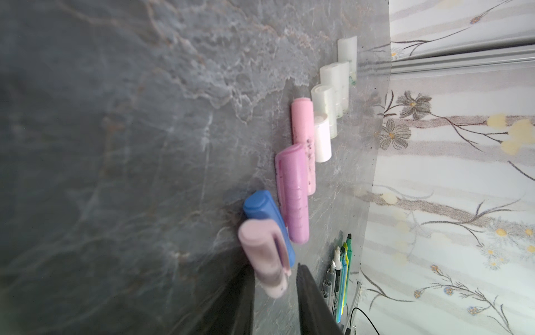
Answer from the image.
The arm brings its fingertips to the stained pink clip cap at <260, 237> by translating the gripper 0.5 cm left, 2.7 cm up and 0.4 cm back.
The in-plane displacement between the gripper axis and the white cap at <322, 134> amounts to 3.4 cm right and 4.9 cm up.
The gap from the gripper tips to the blue cap at <260, 208> is around 3.6 cm.
The white cap at <322, 134> has a depth from the camera of 12.6 cm.
